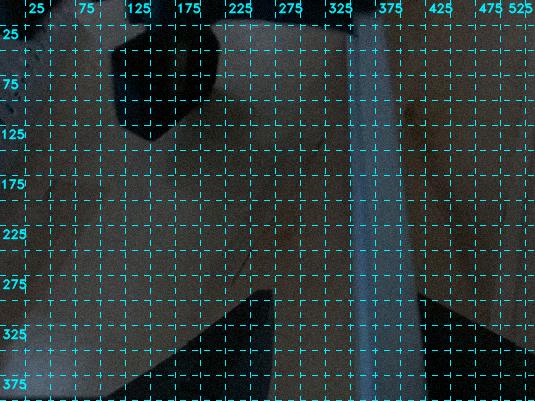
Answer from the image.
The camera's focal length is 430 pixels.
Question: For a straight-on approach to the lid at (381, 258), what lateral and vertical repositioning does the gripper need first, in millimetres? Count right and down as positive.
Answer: 8, -18

